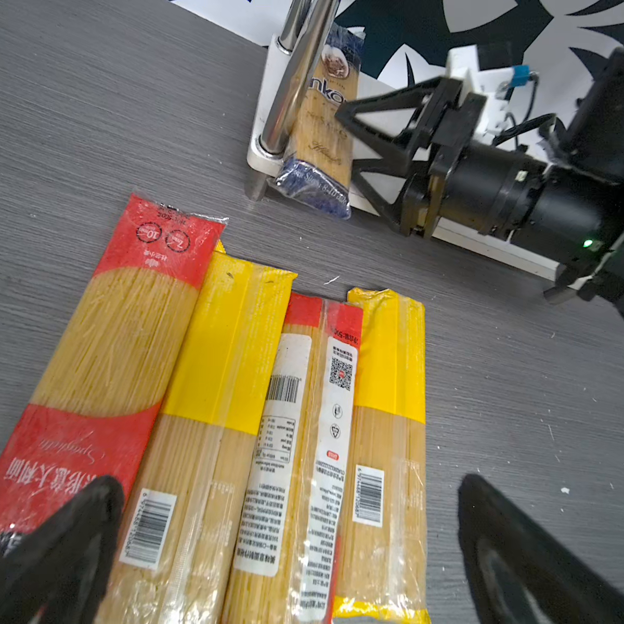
With the gripper as reference, the spaghetti bag seen at <82, 430> sits to the left.
The axial distance from the jaws to the spaghetti bag seen at <82, 430> is 10.6 cm.
